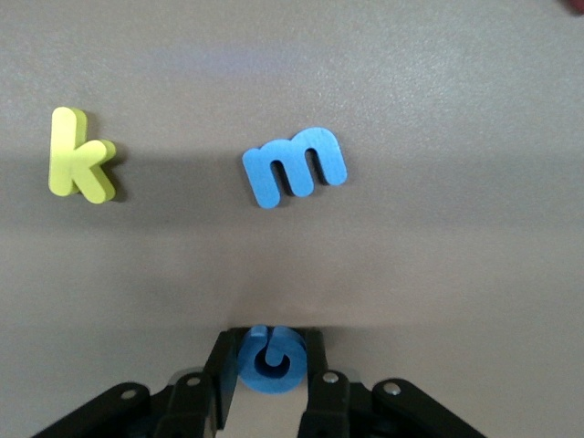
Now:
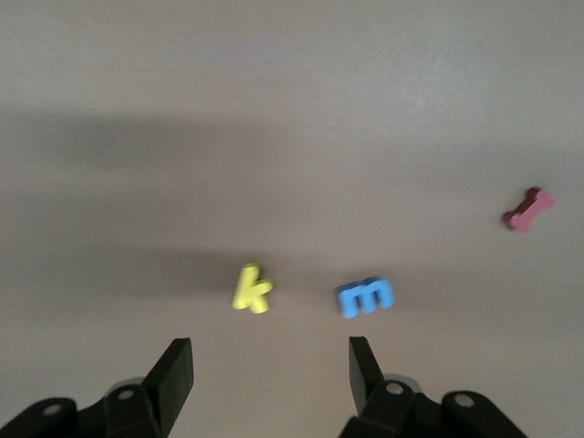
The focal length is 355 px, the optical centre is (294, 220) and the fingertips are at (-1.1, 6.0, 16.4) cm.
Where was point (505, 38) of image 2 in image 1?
out of view
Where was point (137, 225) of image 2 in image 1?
out of view
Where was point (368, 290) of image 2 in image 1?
[295, 149]
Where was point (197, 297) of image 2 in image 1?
out of view
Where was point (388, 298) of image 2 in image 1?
[335, 165]
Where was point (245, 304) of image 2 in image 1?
[70, 184]
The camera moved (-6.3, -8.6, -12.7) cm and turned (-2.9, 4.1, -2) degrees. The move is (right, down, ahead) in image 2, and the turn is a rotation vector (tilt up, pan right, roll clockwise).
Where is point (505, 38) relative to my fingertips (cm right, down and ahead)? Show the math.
Match in image 1: out of view, so can't triangulate
Depth ≈ 22.2 cm
Right of the camera ≈ 13.4 cm
Down from the camera ≈ -11.5 cm
From the fingertips = (right, down, depth) - fingertips = (13.4, -11.5, 22.2) - (-1.1, 6.0, 16.4) = (14.5, -17.5, 5.8) cm
If I closed now, would that point be between the fingertips? no
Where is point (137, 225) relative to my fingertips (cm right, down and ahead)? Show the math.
Match in image 1: out of view, so can't triangulate
Depth ≈ 24.3 cm
Right of the camera = (x - centre x) * depth / focal length = (137 - 294) * 24.3 / 355 = -10.7 cm
Down from the camera = (y - centre y) * depth / focal length = (225 - 220) * 24.3 / 355 = 0.3 cm
From the fingertips = (right, down, depth) - fingertips = (-10.7, 0.3, 24.3) - (-1.1, 6.0, 16.4) = (-9.6, -5.7, 7.9) cm
If I closed now, would that point be between the fingertips? no
